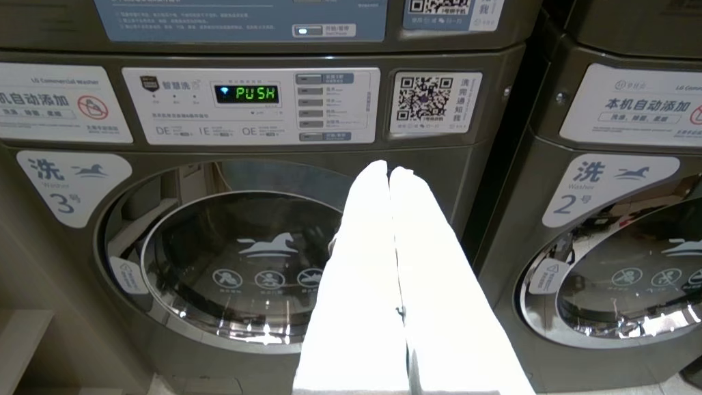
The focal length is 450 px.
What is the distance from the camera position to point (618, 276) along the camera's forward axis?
2.699 feet

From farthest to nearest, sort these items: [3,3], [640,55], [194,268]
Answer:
1. [194,268]
2. [640,55]
3. [3,3]

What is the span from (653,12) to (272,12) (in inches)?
15.23

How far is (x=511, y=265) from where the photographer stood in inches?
31.16

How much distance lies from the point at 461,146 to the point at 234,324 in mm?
569

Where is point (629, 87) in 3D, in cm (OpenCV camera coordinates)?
(32.5, -12.8, 52.5)

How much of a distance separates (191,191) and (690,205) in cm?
75.4

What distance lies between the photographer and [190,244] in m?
0.741

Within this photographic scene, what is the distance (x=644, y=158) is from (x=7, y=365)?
1.093 meters

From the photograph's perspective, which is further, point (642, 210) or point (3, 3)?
point (642, 210)

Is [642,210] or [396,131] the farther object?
[642,210]

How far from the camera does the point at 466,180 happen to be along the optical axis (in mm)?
645

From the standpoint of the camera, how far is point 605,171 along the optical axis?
619 millimetres

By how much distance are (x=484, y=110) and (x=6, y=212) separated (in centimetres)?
70.1

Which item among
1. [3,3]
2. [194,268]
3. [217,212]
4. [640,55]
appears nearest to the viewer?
[3,3]

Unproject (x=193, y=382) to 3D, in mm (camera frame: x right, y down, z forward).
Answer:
(-394, 463, 1100)

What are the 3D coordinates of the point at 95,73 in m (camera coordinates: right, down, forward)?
(-0.277, -0.134, 0.483)

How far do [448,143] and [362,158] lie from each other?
0.376 ft

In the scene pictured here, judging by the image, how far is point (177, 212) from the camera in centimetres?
66.8

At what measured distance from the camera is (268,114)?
1.726 ft

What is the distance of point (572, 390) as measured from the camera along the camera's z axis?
118.2 centimetres

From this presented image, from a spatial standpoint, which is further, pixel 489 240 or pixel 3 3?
pixel 489 240

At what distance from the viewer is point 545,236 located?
721mm
